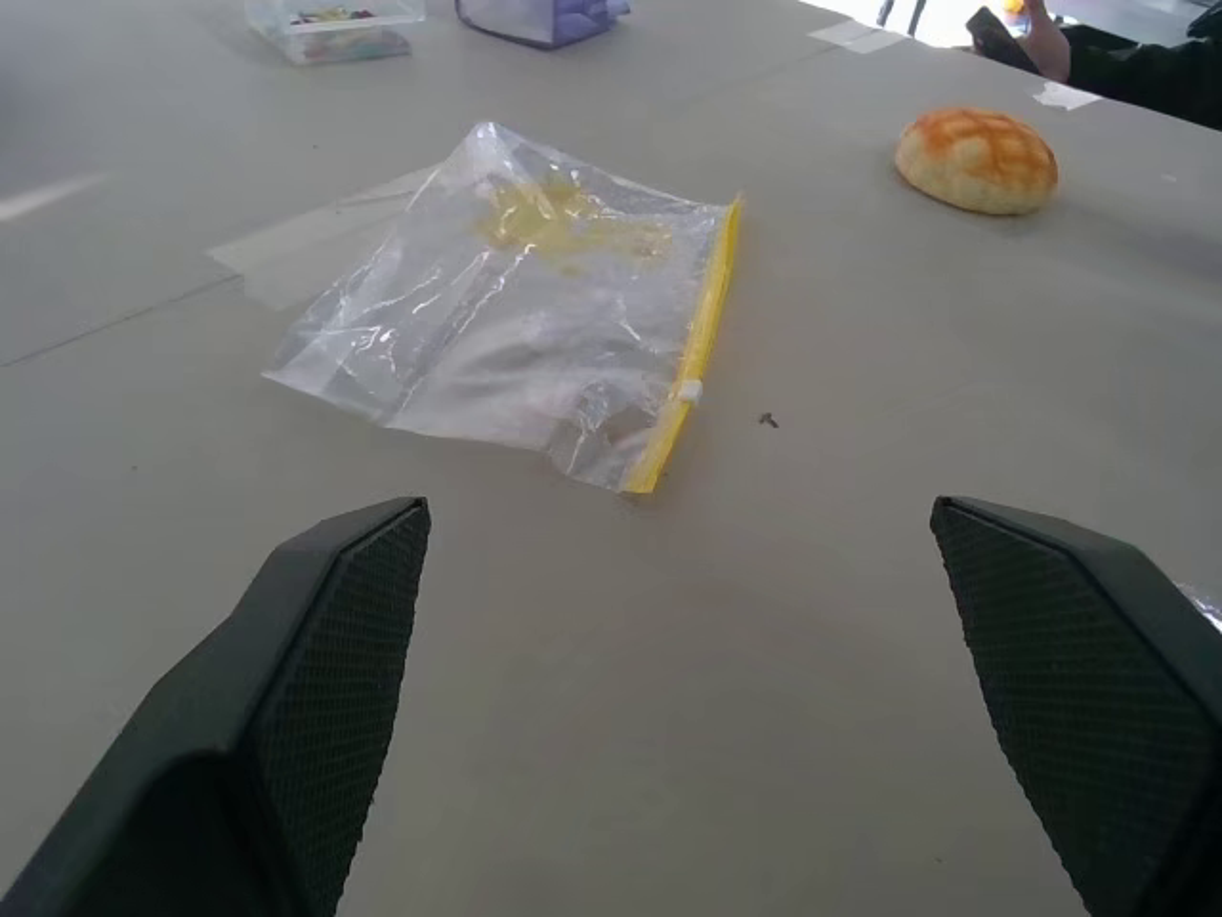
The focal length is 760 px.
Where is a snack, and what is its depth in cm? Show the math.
Location: (978, 161)
Edges: (904, 134), (1054, 184)
Span in pixels = sqrt((1054 - 904)^2 + (184 - 134)^2) = 158 px
Actual span ≈ 9.0 cm
Distance = focal length * actual span / span in pixels = 760 * 9.0 / 158 = 43.3 cm
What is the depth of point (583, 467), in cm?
25.0
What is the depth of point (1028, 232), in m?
0.423
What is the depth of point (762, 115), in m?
0.509
